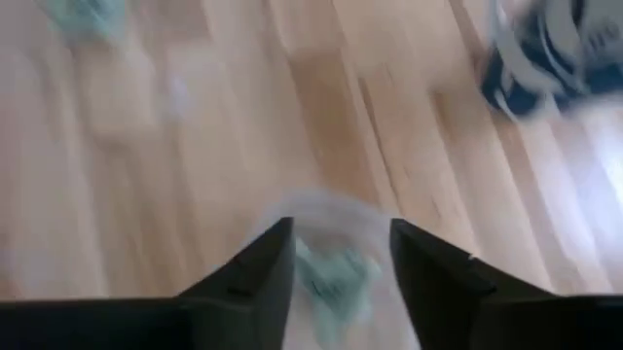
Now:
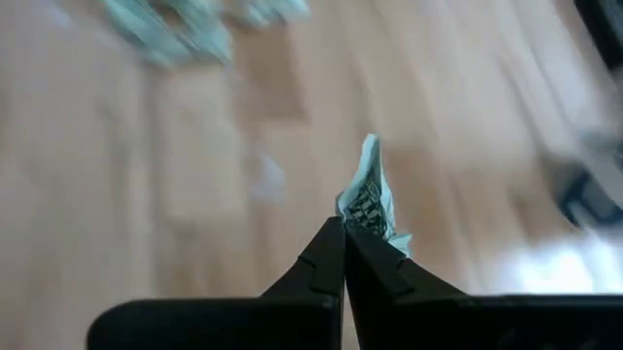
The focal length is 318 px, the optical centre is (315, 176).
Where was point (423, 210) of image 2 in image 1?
[329, 113]
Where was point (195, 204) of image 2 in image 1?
[114, 123]
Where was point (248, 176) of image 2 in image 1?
[159, 96]
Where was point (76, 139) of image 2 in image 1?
[14, 79]
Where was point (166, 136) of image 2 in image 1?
[87, 70]
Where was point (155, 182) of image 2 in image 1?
[81, 108]
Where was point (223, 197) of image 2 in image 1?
[138, 116]
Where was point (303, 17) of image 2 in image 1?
out of view
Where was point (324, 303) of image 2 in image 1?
on the gripper
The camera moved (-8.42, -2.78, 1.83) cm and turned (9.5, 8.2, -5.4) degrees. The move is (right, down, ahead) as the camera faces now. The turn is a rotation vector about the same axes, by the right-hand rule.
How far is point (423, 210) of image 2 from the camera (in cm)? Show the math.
Match in image 1: (329, 113)
Lens distortion: small
Corrected for the turn = (329, 113) rotated by (-9.5, -8.2, 5.4) degrees = (287, 166)
Shift in x = 287 − 423 = -136 px
Pixels from centre = 287 − 315 = -28 px
Depth = (focal length × move right − pixels from centre × move ahead) / shift = (318 × (-8.42) − (-28) × 1.83) / (-136) = (-2677.56 − (-51.24)) / (-136) = -2626.32 / (-136) = 19.3 cm
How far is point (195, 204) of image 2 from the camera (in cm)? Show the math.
Match in image 1: (114, 123)
Lens distortion: small
Corrected for the turn = (114, 123) rotated by (-9.5, -8.2, 5.4) degrees = (53, 151)
Shift in x = 53 − 195 = -142 px
Pixels from centre = 53 − 315 = -262 px
Depth = (focal length × move right − pixels from centre × move ahead) / shift = (318 × (-8.42) − (-262) × 1.83) / (-142) = (-2677.56 − (-479.46)) / (-142) = -2198.1 / (-142) = 15.5 cm
